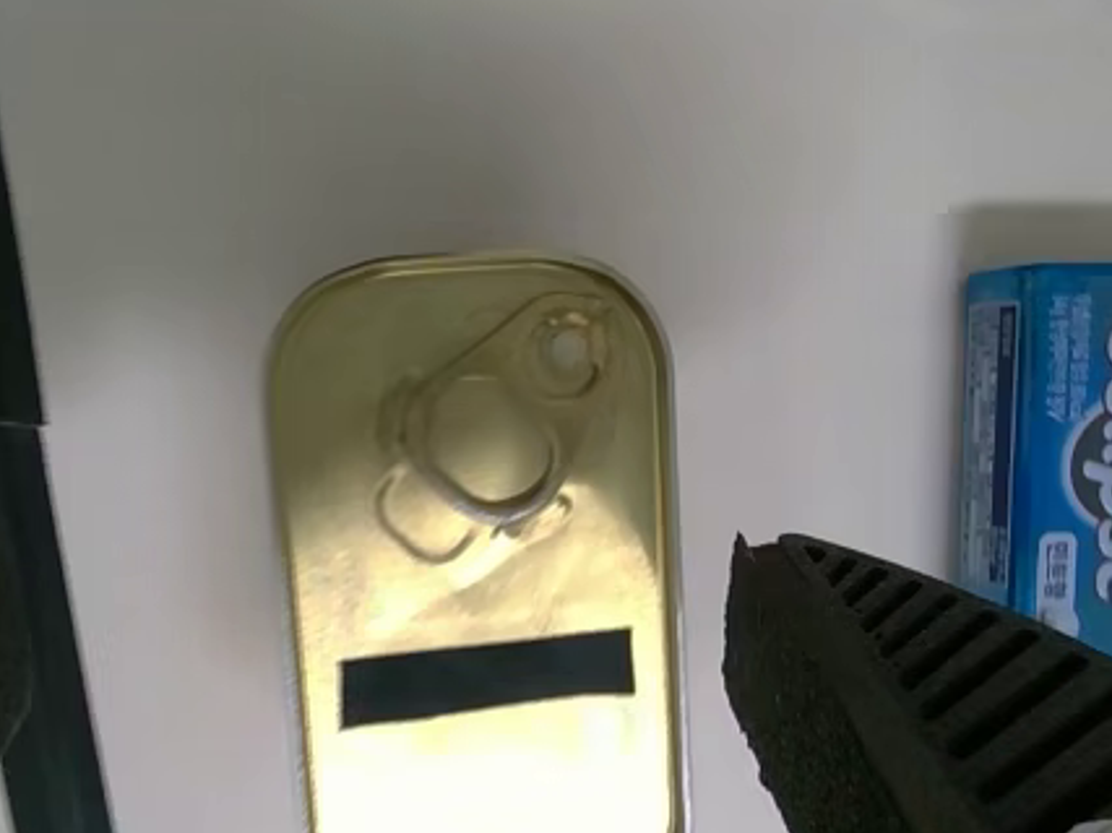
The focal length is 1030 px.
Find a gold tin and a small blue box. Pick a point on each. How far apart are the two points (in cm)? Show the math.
Gold tin: pixel (467, 407), depth ≈ 13.8 cm
Small blue box: pixel (1087, 360), depth ≈ 17.9 cm
Offset across the image ≈ 11.1 cm
Depth offset = 17.9 - 13.8 = 4.1 cm
Distance = √(offset across the image² + depth offset²) = √(11.1² + 4.1²) = 11.8 cm
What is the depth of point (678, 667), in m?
0.148
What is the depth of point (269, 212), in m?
0.182
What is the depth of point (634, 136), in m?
0.186
